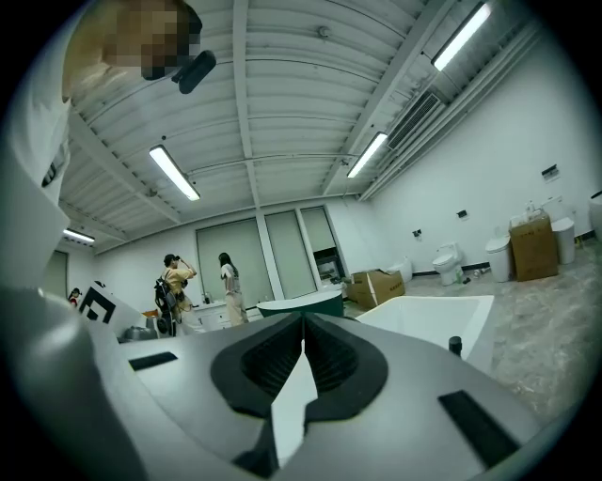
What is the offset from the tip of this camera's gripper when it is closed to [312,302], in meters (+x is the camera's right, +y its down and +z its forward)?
(0.122, 0.767, 1.738)

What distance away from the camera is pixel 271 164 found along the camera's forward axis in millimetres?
2306

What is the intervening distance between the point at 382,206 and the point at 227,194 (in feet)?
12.940

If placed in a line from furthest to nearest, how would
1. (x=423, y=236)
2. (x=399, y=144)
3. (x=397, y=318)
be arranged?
(x=423, y=236), (x=399, y=144), (x=397, y=318)

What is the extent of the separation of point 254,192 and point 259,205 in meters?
0.536

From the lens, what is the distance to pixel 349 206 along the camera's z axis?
387.9 centimetres

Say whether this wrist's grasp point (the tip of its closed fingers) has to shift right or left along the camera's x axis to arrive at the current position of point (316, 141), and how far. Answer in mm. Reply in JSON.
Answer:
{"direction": "right", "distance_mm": 209}

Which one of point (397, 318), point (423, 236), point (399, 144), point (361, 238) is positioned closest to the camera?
point (397, 318)

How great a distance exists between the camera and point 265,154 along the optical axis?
205.4 centimetres

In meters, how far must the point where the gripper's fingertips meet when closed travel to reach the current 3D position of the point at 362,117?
2.560

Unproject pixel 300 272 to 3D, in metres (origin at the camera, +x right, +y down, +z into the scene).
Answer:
(-0.087, 0.728, 3.274)

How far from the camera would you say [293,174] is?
272.8 centimetres

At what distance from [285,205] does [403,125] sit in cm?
301.8

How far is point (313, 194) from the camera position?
3.511 metres

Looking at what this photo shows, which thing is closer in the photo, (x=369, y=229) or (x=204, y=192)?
(x=204, y=192)

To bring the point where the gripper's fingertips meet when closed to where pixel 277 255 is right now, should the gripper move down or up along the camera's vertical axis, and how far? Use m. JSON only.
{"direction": "down", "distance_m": 0.255}

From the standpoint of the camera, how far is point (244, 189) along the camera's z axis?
2.733 meters

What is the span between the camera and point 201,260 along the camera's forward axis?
9.424 ft

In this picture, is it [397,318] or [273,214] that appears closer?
[397,318]

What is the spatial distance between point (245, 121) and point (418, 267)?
4311 mm

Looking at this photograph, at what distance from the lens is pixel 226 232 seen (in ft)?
10.370

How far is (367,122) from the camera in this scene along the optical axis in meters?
1.580

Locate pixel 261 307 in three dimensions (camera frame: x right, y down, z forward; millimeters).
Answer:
(-583, 888, 1771)

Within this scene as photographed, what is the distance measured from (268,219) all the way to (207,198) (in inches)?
58.25

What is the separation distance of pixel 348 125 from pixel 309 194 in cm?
188.2

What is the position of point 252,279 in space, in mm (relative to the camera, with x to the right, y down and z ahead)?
(-1165, 848, 3037)

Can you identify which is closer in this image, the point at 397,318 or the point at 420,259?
the point at 397,318
